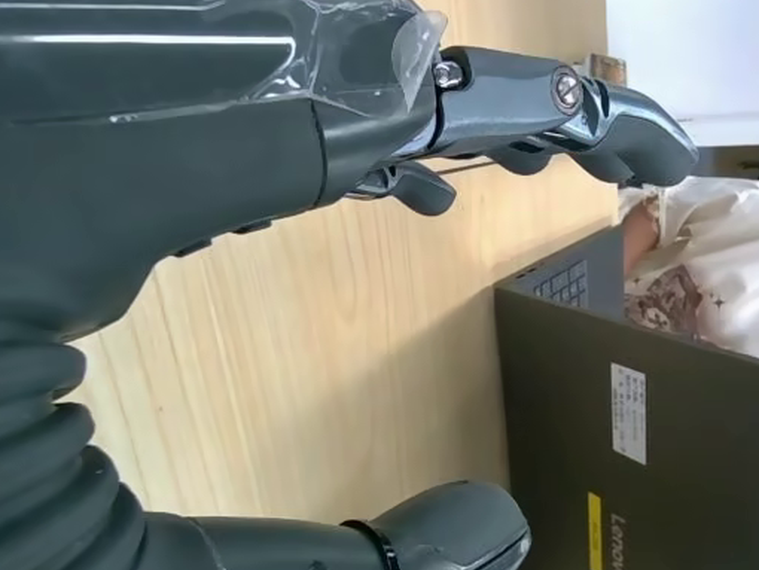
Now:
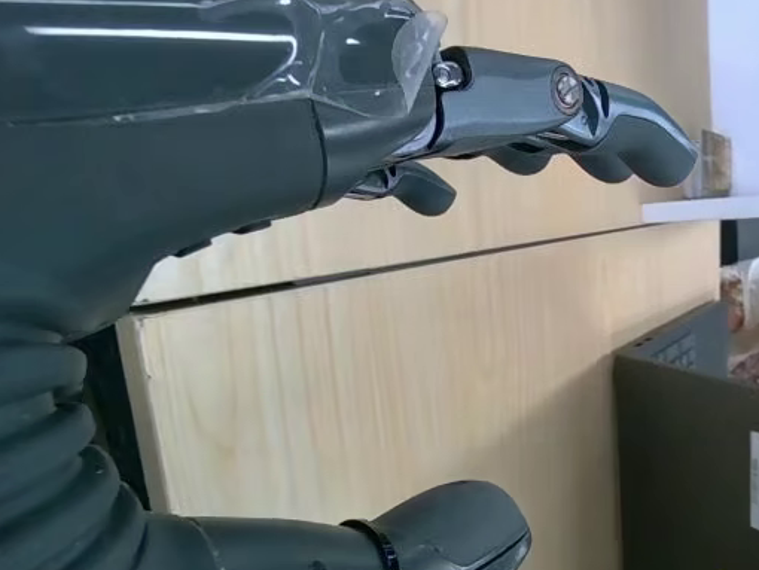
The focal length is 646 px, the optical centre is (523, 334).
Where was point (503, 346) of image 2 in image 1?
[367, 286]
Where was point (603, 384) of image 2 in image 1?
[484, 316]
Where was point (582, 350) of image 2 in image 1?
[460, 285]
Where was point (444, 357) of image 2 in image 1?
[297, 302]
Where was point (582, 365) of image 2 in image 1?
[459, 299]
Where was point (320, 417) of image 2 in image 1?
[154, 370]
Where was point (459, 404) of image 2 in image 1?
[317, 346]
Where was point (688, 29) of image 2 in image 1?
out of view
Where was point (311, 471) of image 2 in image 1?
[149, 422]
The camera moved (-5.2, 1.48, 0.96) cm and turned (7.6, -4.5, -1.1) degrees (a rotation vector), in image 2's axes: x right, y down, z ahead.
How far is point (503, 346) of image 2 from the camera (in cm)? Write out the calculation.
In image 1: (367, 286)
Lens distortion: small
Without the rotation = (367, 286) rotated by (-7.6, 4.5, 1.1) degrees = (420, 369)
Disparity in x = 420 − 503 = -83 px
Pixels from centre = 420 − 523 = -103 px
Depth = (focal length × move right − pixels from centre × move ahead) / disparity = (646 × (-5.2) − (-103) × 0.96) / (-83) = (-3359.2 − (-98.88)) / (-83) = -3260.32 / (-83) = 39.3 cm
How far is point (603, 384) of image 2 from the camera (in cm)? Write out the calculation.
In image 1: (484, 316)
Lens distortion: small
Without the rotation = (484, 316) rotated by (-7.6, 4.5, 1.1) degrees = (534, 402)
Disparity in x = 534 − 603 = -69 px
Pixels from centre = 534 − 523 = 11 px
Depth = (focal length × move right − pixels from centre × move ahead) / disparity = (646 × (-5.2) − 11 × 0.96) / (-69) = (-3359.2 − 10.56) / (-69) = -3369.76 / (-69) = 48.8 cm
